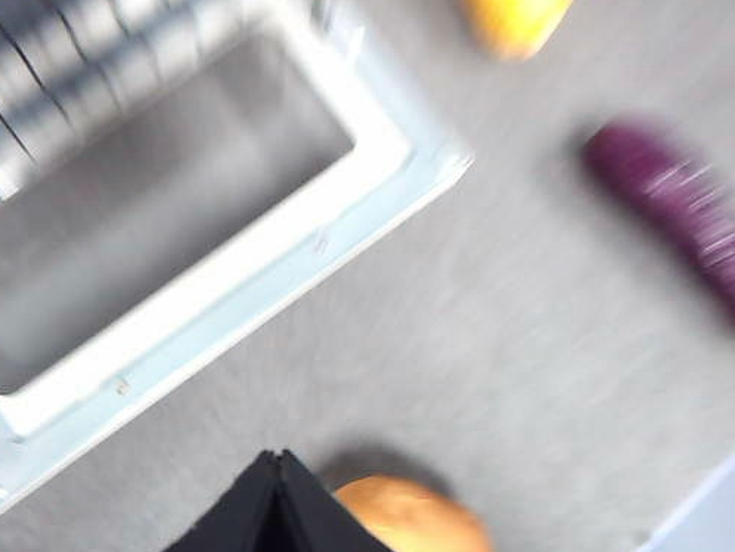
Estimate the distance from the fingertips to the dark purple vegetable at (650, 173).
32.8 cm away.
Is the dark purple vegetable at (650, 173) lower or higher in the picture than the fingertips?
The dark purple vegetable at (650, 173) is higher in the picture.
